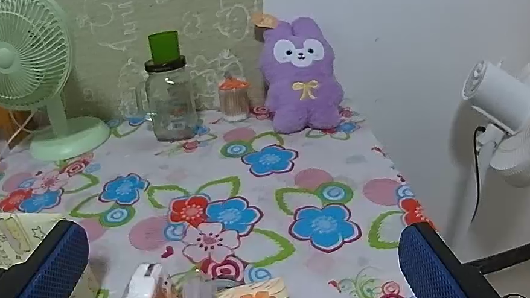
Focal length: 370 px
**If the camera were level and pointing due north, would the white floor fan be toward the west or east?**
East.

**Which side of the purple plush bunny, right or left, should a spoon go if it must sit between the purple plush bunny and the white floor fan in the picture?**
Right.

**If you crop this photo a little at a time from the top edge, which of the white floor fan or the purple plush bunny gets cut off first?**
The purple plush bunny.

